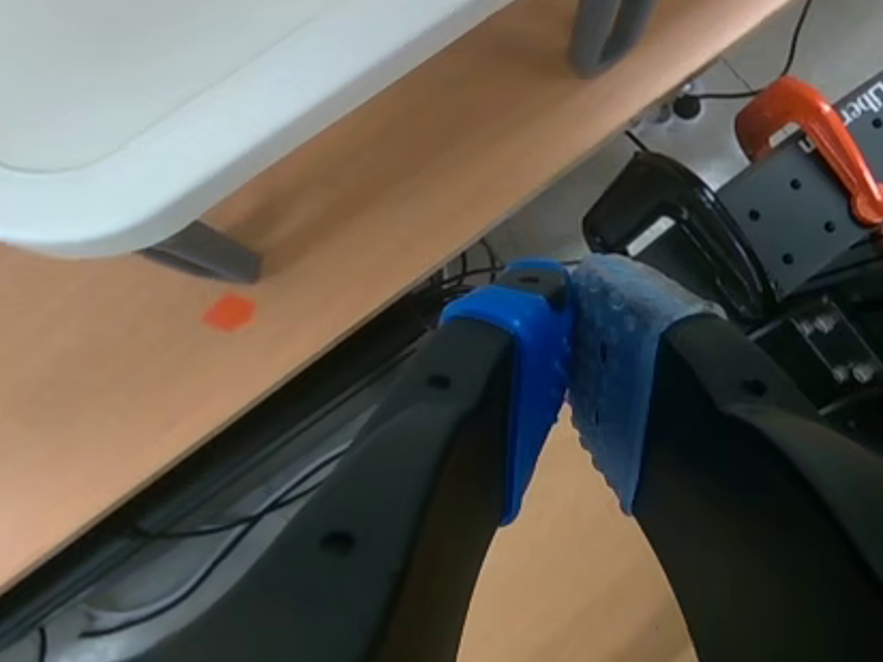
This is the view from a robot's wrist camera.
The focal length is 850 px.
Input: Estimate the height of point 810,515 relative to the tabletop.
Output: It's 15.4 in up.
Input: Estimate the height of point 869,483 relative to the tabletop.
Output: It's 15.4 in up.
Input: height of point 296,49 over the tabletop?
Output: It's 8.6 in up.
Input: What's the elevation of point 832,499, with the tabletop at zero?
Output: Its height is 15.5 in.
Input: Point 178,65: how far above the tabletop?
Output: It's 8.7 in up.
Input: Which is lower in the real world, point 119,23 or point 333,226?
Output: It's point 333,226.
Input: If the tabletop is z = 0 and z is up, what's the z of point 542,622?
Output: It's 0.0 in up.
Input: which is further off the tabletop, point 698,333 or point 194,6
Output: Point 698,333 is higher.
